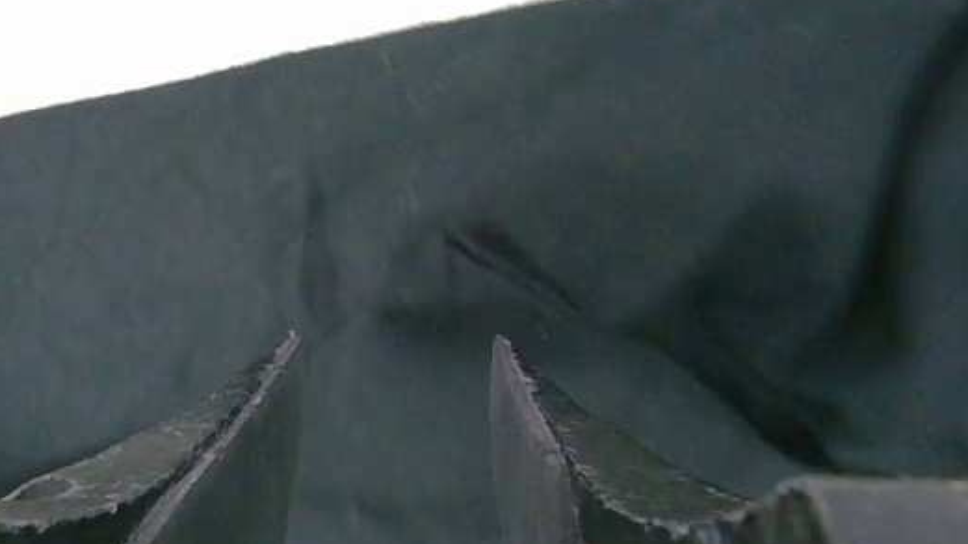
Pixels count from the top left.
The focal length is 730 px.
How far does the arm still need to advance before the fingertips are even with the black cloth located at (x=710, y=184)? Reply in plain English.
2.8 centimetres more.
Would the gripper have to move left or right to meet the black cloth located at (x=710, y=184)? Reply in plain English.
Right, judging by the image.
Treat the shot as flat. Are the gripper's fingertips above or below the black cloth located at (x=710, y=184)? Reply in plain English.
In the shot, the gripper's fingertips are below the black cloth located at (x=710, y=184).
